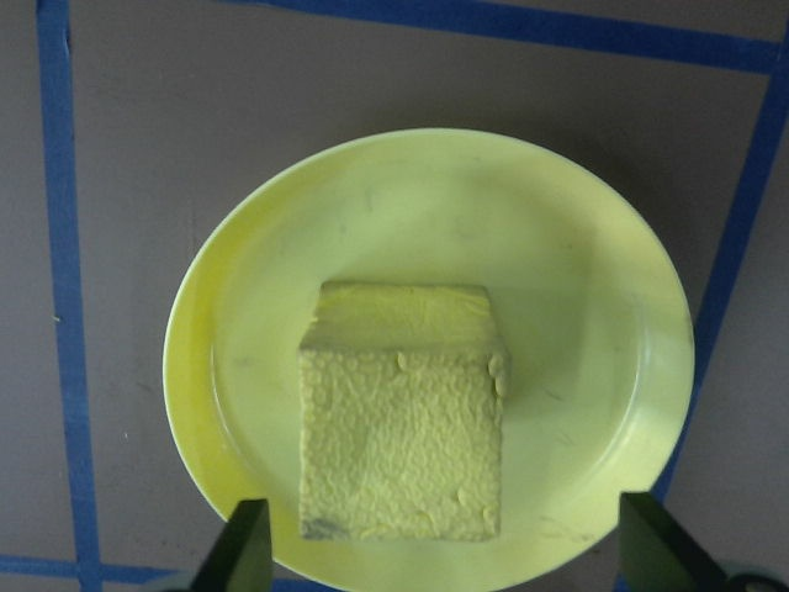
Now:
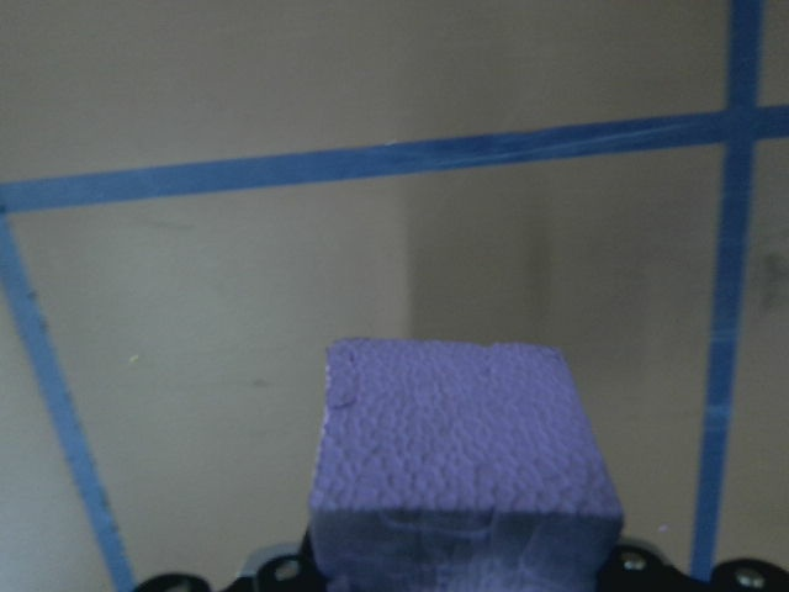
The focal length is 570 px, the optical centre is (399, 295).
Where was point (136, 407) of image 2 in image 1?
out of view
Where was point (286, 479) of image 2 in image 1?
out of view
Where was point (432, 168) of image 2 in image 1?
out of view
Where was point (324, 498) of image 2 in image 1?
moved
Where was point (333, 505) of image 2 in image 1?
moved
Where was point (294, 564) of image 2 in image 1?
on the gripper
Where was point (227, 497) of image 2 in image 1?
out of view
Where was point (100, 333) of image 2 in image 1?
out of view
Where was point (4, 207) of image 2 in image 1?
out of view
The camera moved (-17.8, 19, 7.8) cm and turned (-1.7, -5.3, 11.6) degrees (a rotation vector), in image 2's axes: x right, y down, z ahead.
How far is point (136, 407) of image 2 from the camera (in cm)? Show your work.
In image 1: out of view, so can't triangulate
Depth ≈ 22.0 cm
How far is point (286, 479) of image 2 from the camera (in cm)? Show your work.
In image 1: out of view, so can't triangulate
Depth ≈ 23.1 cm
